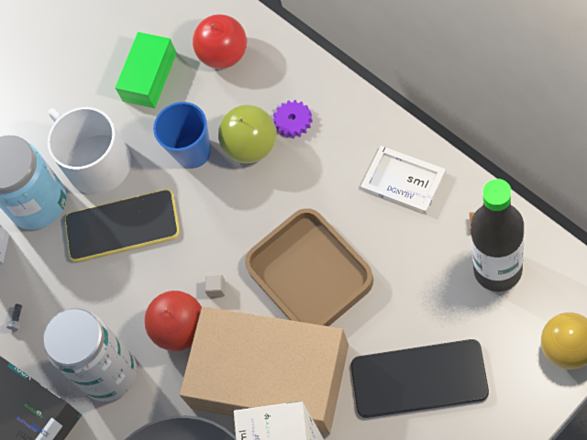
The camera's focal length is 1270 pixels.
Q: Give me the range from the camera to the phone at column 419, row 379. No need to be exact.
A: Approximately 1.5 m.
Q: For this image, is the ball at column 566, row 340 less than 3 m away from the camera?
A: yes
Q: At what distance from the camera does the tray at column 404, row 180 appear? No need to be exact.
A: Estimated at 1.6 m.
